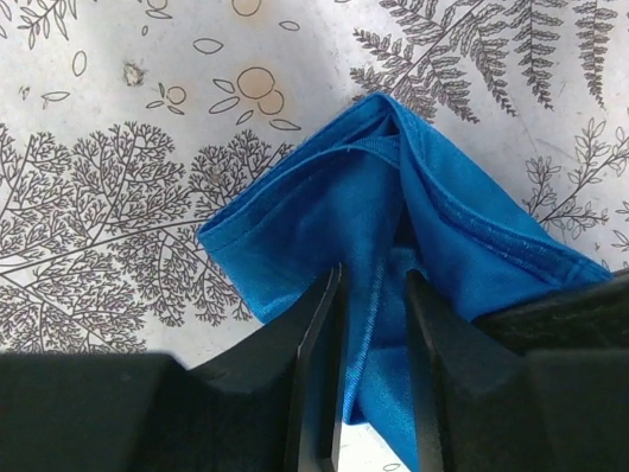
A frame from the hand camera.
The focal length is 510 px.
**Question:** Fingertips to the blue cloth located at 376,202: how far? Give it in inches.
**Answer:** Distance is 0.9 in.

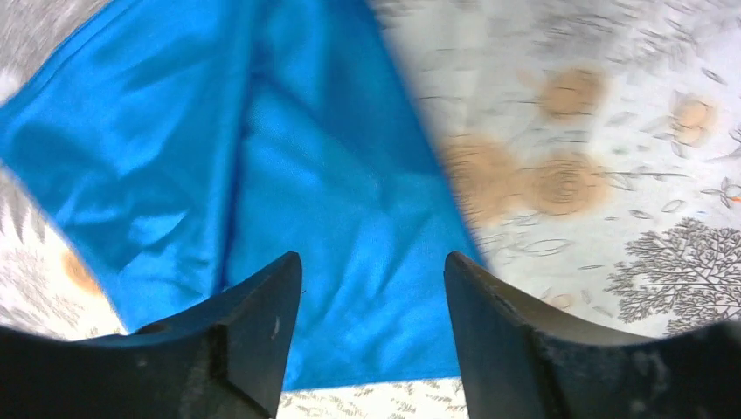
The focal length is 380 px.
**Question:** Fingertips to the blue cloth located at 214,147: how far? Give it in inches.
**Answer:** Distance is 4.3 in.

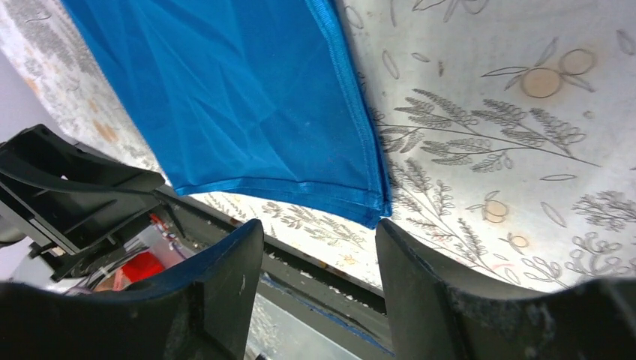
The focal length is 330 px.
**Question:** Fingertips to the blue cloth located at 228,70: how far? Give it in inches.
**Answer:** Distance is 4.6 in.

